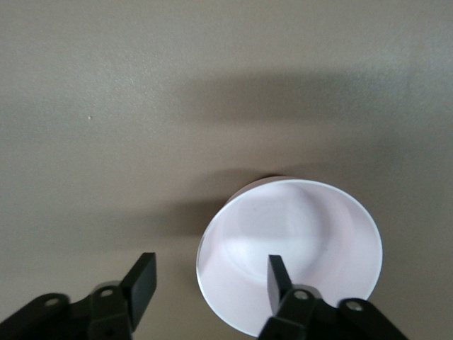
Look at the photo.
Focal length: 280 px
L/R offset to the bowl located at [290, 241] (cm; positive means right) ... 5.8
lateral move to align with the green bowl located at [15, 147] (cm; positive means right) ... Green bowl not visible
